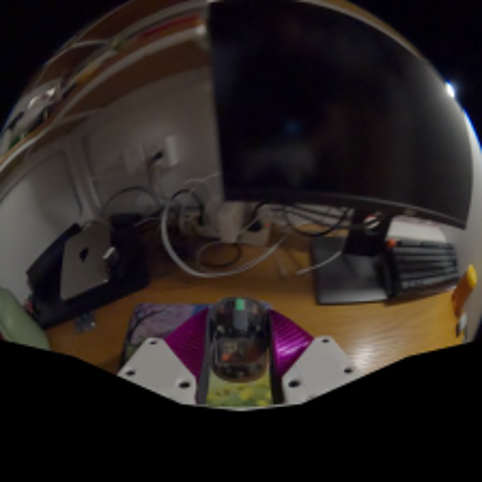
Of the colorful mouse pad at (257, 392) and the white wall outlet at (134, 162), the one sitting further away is the white wall outlet.
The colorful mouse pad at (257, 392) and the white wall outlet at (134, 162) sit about 60.8 centimetres from each other.
